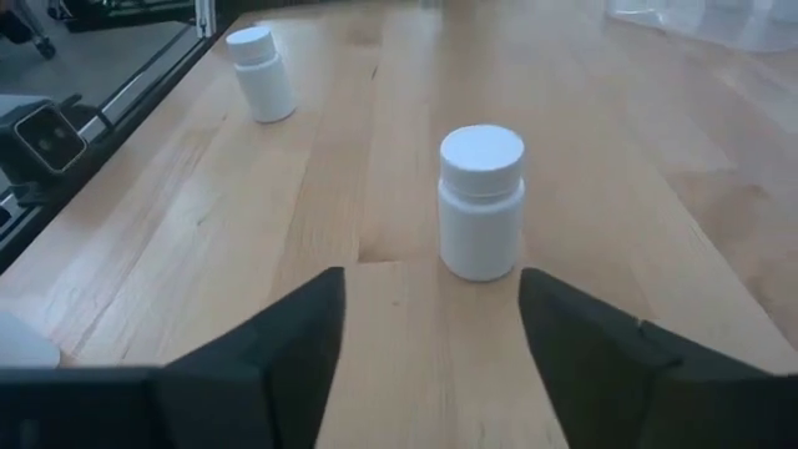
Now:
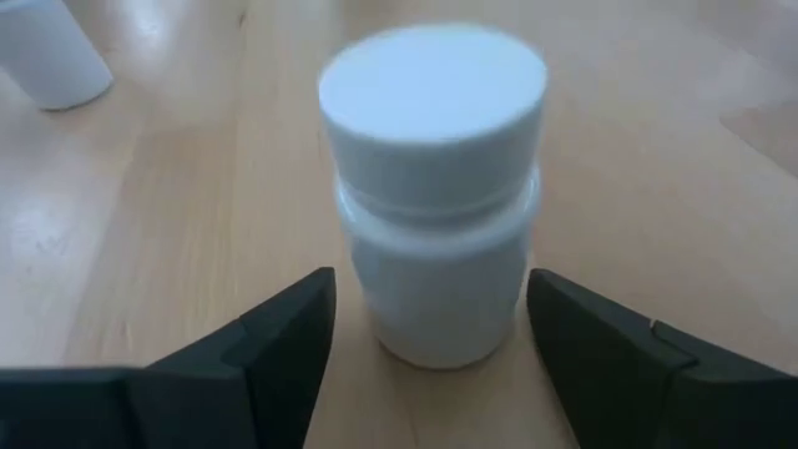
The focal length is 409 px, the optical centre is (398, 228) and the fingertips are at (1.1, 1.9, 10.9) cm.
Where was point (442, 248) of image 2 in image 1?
[479, 210]
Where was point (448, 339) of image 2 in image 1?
[473, 261]
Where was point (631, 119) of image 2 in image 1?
[607, 166]
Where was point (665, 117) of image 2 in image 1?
[628, 169]
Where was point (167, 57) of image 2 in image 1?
[325, 95]
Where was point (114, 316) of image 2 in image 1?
[306, 231]
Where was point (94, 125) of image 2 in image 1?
[285, 134]
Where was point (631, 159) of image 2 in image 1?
[597, 190]
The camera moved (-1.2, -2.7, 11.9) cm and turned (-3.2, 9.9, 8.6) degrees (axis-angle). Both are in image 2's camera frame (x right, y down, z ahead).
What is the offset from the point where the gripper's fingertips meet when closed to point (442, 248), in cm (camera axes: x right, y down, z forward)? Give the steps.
Same point in image 1: (479, 210)
Lens distortion: small
Corrected for the turn = (479, 210) rotated by (3.2, -9.9, -8.6) degrees = (403, 181)
Shift in y = 181 − 248 = -67 px
Pixels from centre = 181 − 228 = -47 px
Depth = (focal length × move down − pixels from centre × move ahead) / shift = (409 × (-2.7) − (-47) × 11.9) / (-67) = (-1104.3 − (-559.3)) / (-67) = -545 / (-67) = 8.1 cm
Right of the camera = (x − centre x) × depth / focal length = (442 − 398) × 8.1 / 409 = 0.9 cm
Down from the camera = (y − centre y) × depth / focal length = (248 − 228) × 8.1 / 409 = 0.4 cm
Offset = (right, down, depth) − fingertips = (0.9, 0.4, 8.1) − (1.1, 1.9, 10.9) = (-0.2, -1.5, -2.8) cm
Between the fingers? no
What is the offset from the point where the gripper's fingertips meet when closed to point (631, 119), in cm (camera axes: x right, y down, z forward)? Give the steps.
Same point in image 1: (607, 166)
Lens distortion: small
Corrected for the turn = (607, 166) rotated by (3.2, -9.9, -8.6) degrees = (514, 123)
Shift in x = 514 − 631 = -117 px
Pixels from centre = 514 − 398 = 116 px
Depth = (focal length × move right − pixels from centre × move ahead) / shift = (409 × (-1.2) − 116 × 11.9) / (-117) = (-490.8 − 1380.4) / (-117) = -1871.2 / (-117) = 16.0 cm
Right of the camera = (x − centre x) × depth / focal length = (631 − 398) × 16.0 / 409 = 9.1 cm
Down from the camera = (y − centre y) × depth / focal length = (119 − 228) × 16.0 / 409 = -4.3 cm
Offset = (right, down, depth) − fingertips = (9.1, -4.3, 16.0) − (1.1, 1.9, 10.9) = (8.0, -6.2, 5.1) cm
Between the fingers? no
